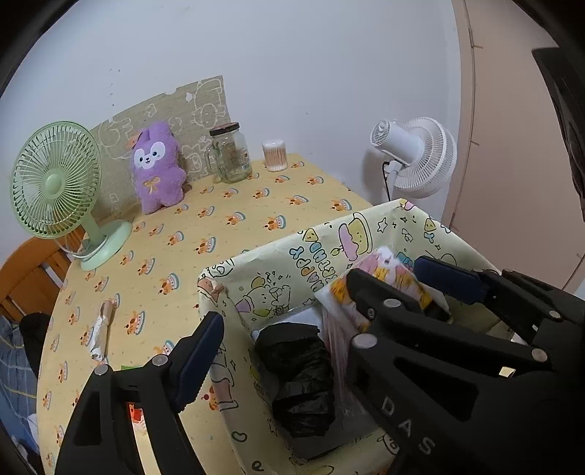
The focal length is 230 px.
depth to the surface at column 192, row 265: 12.2 inches
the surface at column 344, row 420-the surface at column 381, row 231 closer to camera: The surface at column 344, row 420
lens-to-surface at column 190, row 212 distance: 17.0 inches
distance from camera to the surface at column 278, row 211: 15.2 inches
